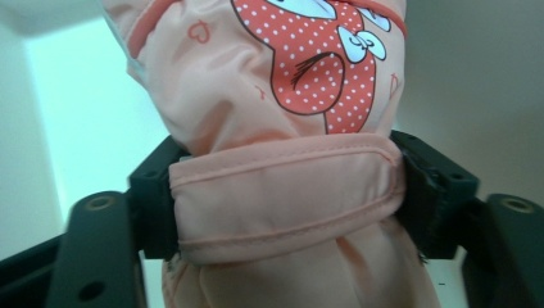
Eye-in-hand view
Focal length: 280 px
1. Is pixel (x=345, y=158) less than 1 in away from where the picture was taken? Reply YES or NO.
NO
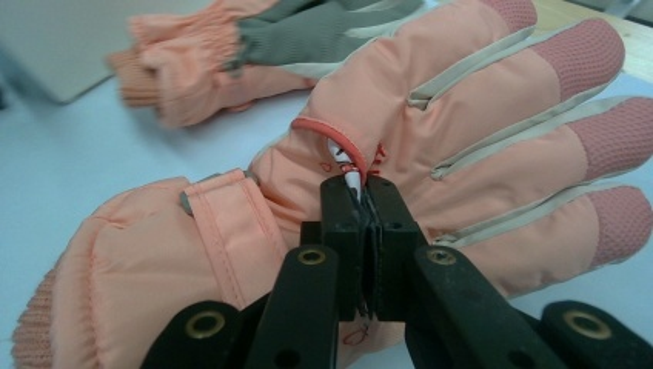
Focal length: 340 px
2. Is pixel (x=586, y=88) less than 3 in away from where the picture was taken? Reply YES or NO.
NO
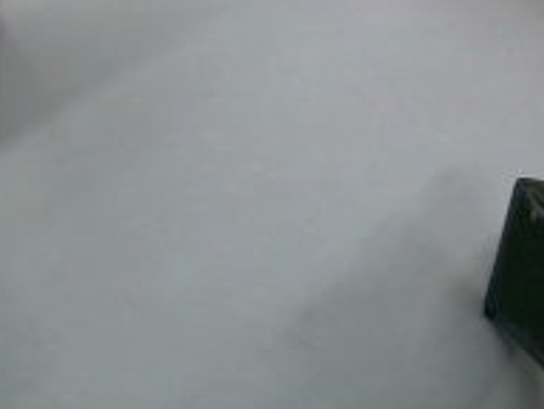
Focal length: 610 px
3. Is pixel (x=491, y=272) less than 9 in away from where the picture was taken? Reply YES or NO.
YES
